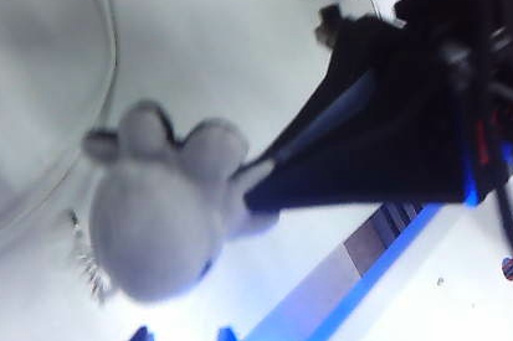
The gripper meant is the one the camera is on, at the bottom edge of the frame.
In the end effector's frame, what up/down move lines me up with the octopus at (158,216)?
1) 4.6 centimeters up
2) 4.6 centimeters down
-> 2
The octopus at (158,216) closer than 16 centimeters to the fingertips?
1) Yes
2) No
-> 1
